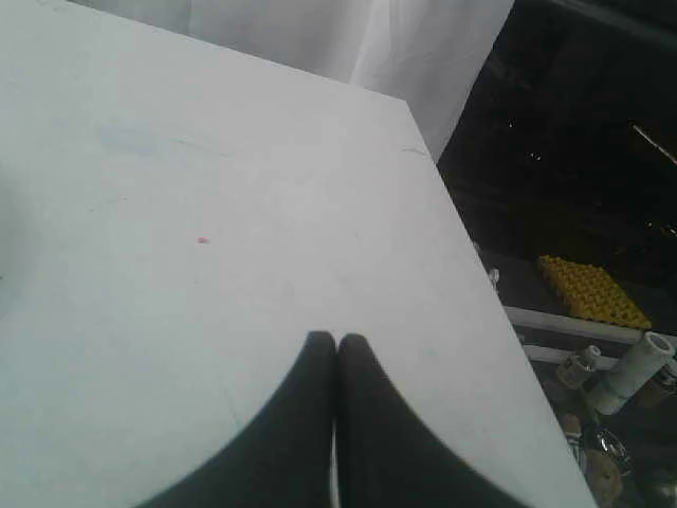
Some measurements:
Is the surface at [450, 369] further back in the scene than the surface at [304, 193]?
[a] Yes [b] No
[b] No
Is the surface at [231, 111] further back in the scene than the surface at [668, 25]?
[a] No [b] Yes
[a] No
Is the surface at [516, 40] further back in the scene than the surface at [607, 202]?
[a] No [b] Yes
[a] No
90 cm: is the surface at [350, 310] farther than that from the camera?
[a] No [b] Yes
[a] No
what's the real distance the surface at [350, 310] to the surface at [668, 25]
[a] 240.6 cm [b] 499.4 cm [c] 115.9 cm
[c] 115.9 cm
